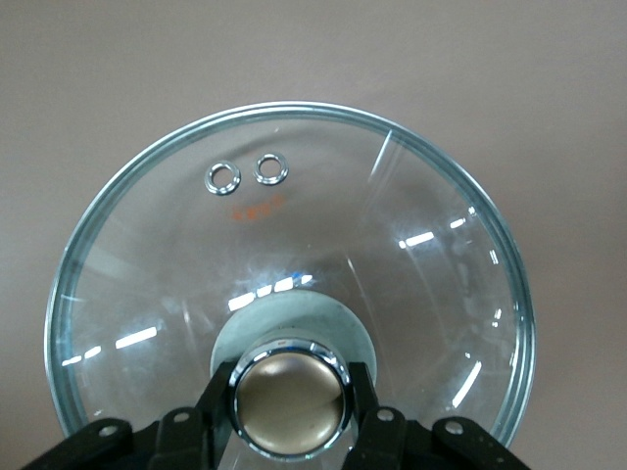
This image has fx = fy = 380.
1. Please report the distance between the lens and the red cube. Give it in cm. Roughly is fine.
not found
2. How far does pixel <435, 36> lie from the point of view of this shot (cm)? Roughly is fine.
23
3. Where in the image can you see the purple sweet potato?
not in this picture
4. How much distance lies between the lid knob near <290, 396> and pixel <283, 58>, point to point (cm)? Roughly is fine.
19
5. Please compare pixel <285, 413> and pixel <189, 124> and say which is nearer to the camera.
pixel <285, 413>
